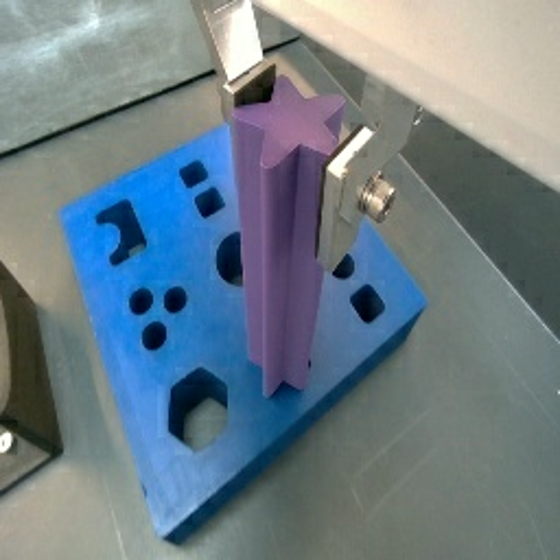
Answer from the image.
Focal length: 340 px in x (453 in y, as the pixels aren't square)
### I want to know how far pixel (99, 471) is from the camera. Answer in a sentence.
Pixel (99, 471) sits 25.9 centimeters from the camera.

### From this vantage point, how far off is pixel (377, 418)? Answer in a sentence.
The depth of pixel (377, 418) is 28.2 centimeters.

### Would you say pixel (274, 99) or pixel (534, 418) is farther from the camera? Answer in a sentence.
Looking at pixel (274, 99) and pixel (534, 418), the one further back is pixel (534, 418).

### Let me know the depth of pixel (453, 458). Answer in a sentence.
The estimated depth of pixel (453, 458) from the camera is 27.0 centimeters.

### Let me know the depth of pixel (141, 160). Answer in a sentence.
From the lens, pixel (141, 160) is about 40.1 centimeters away.

